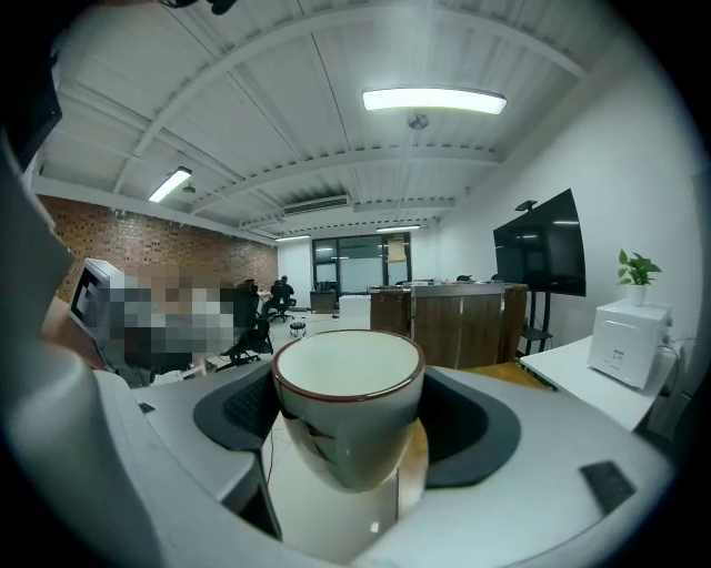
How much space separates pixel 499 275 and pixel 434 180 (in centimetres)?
207.5

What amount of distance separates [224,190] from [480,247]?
4742mm

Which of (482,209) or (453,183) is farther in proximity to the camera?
(453,183)

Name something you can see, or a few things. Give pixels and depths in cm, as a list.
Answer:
- cup (347,414): 6.1 cm

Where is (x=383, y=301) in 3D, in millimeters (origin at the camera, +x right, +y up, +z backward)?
(236, -135, -1198)

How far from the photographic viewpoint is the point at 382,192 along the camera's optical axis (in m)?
3.218

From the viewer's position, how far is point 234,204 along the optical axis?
3.035 meters

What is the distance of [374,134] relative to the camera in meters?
1.656

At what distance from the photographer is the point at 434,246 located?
4711 mm

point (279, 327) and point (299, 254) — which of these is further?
point (299, 254)

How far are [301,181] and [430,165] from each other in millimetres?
2183

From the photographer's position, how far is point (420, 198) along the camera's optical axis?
3.420 meters

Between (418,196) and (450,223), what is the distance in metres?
1.155

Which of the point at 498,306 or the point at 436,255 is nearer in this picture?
the point at 498,306

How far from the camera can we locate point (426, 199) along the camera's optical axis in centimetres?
345.9

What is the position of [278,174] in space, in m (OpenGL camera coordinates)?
(-1.103, 1.639, -2.181)

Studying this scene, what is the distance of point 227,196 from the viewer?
2400mm

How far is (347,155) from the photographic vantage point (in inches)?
78.04
